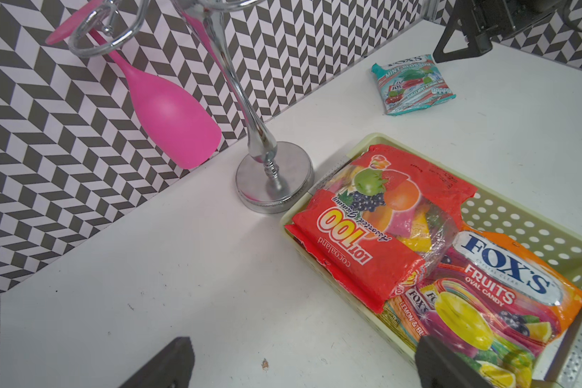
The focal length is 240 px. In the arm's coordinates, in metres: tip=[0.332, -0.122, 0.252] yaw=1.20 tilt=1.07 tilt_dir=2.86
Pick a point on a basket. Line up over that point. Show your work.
Basket: pixel (574, 256)
Spot straight below the gripper: (325, 367)
Error right in the picture ≈ 0.279 m
Error up in the picture ≈ 0.091 m
Picture right, in the arm's axes = (cos(yaw), sin(yaw)) = (cos(1.20), sin(1.20)) = (0.362, 0.932)
Picture up, in the arm's axes = (-sin(yaw), cos(yaw)) = (-0.932, 0.362)
Move = error right × picture right + error up × picture up = 0.279 × (0.362, 0.932) + 0.091 × (-0.932, 0.362) = (0.016, 0.293) m
Target = tip + move = (0.332, -0.122) + (0.016, 0.293) = (0.348, 0.171) m
Length of the move = √(0.016² + 0.293²) = 0.293 m
Already lined up (within 0.02 m)? 0.293 ≥ 0.02, so no
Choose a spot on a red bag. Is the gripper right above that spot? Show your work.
Red bag: pixel (376, 226)
Spot straight below the gripper: (325, 367)
Error right in the picture ≈ 0.070 m
Error up in the picture ≈ 0.115 m
Picture right, in the arm's axes = (cos(yaw), sin(yaw)) = (cos(1.20), sin(1.20)) = (0.362, 0.932)
Picture up, in the arm's axes = (-sin(yaw), cos(yaw)) = (-0.932, 0.362)
Move = error right × picture right + error up × picture up = 0.070 × (0.362, 0.932) + 0.115 × (-0.932, 0.362) = (-0.082, 0.107) m
Target = tip + move = (0.332, -0.122) + (-0.082, 0.107) = (0.250, -0.015) m
Length of the move = √((-0.082)² + 0.107²) = 0.135 m
Lined up (within 0.02 m)? 0.135 ≥ 0.02, so no
